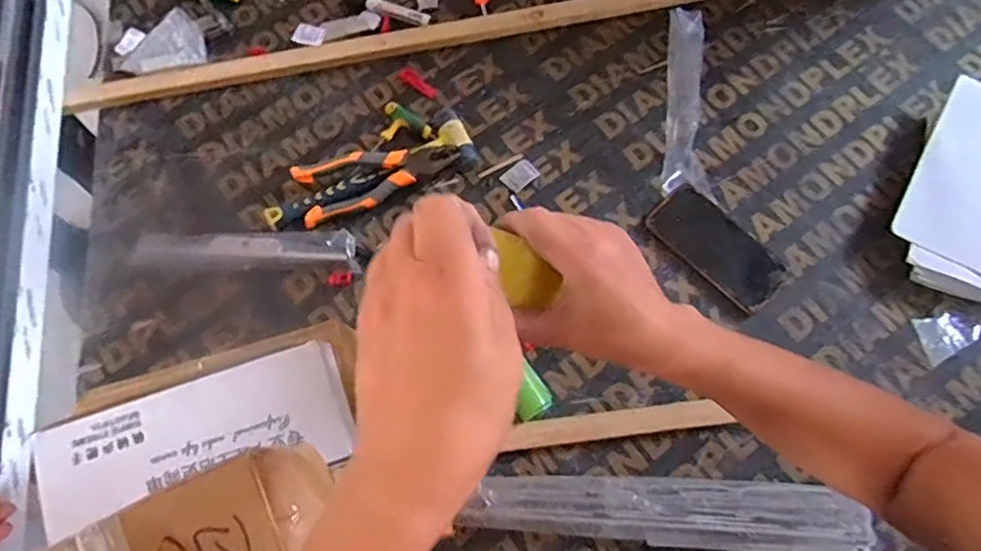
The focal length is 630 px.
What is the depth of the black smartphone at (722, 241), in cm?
71.1
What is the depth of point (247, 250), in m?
0.70
